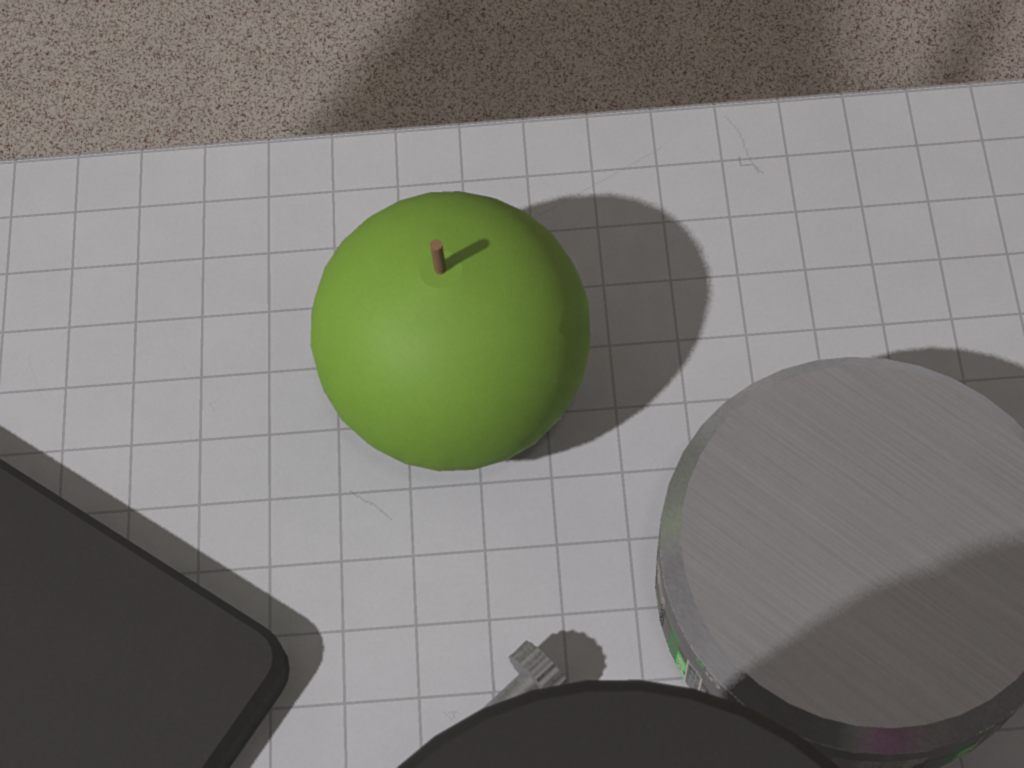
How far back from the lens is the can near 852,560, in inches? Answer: It's roughly 13.0 in from the lens.
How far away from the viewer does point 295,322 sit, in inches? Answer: It's roughly 15.7 in from the lens.
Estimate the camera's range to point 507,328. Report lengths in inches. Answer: It's about 13.3 in away.
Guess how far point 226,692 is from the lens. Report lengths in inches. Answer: Close to 13.7 in.
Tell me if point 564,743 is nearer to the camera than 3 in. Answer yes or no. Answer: No
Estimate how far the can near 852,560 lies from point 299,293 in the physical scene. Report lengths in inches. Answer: Approximately 5.9 in.
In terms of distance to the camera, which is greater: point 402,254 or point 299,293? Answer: My answer is point 299,293.
